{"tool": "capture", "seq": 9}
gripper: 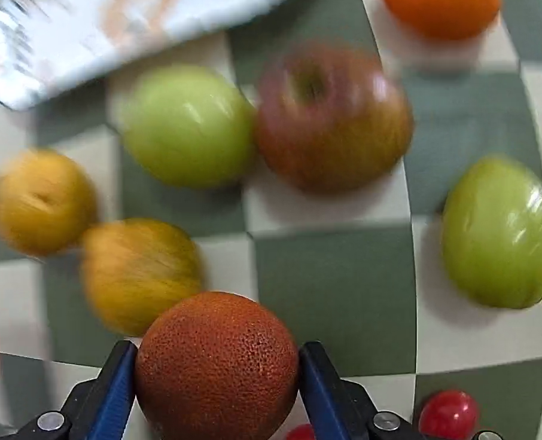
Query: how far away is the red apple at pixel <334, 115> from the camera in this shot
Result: 5 inches
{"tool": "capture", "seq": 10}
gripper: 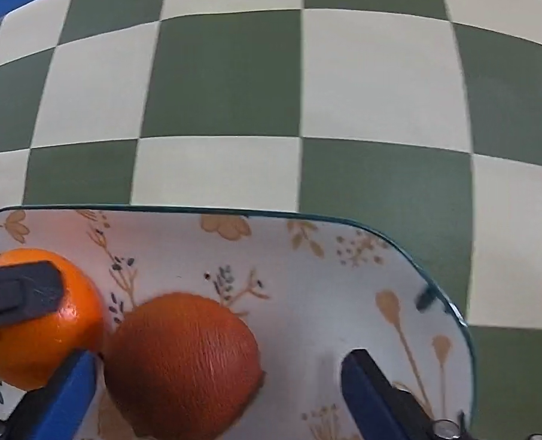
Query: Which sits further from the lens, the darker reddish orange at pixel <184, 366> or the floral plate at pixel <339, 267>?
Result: the floral plate
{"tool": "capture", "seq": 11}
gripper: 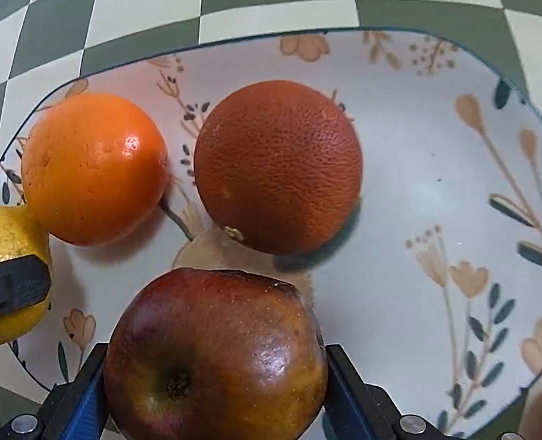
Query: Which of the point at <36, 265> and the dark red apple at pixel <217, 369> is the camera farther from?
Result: the point at <36, 265>
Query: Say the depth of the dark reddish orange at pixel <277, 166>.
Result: 4 inches
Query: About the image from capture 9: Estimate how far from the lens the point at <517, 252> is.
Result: 4 inches
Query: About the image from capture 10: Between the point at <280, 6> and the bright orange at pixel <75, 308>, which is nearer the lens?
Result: the bright orange at pixel <75, 308>
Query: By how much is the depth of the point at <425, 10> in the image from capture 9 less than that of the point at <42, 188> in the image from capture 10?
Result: 2 inches
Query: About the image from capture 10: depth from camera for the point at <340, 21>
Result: 7 inches
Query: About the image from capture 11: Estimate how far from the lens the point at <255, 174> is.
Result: 4 inches
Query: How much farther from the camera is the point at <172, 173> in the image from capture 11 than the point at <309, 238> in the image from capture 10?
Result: 1 inch
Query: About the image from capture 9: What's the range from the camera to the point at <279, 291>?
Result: 7 inches
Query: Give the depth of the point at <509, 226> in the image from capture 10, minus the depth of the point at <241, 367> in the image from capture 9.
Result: 2 inches
